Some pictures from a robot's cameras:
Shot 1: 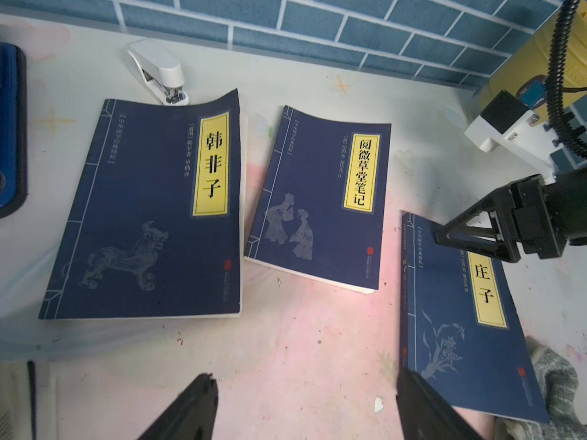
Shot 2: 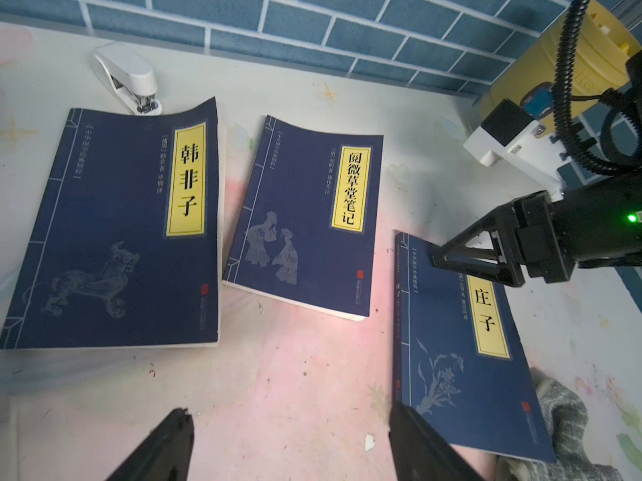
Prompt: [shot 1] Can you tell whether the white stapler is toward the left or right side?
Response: left

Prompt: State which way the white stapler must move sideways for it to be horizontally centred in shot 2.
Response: right

